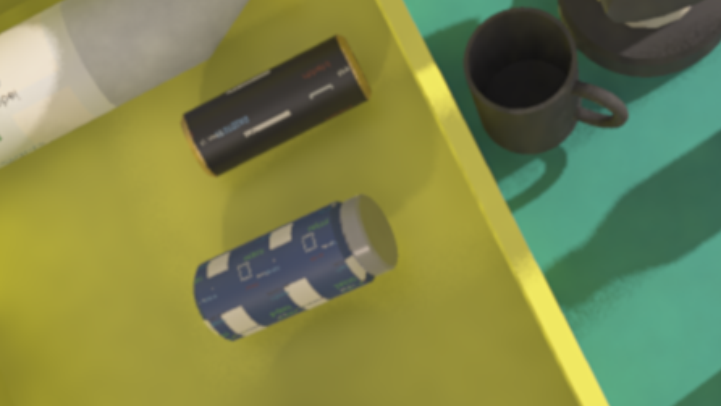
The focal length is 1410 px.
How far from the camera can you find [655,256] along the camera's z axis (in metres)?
0.986

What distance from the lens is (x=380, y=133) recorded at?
3.399 feet

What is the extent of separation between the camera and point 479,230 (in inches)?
39.69

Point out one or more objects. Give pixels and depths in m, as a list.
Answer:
- can (275,105): 1.000 m

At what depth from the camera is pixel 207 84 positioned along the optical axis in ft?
3.505

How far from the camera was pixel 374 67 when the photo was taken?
3.438 feet

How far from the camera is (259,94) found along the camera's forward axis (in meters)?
1.003

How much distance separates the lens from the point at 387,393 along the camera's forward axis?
3.263 feet
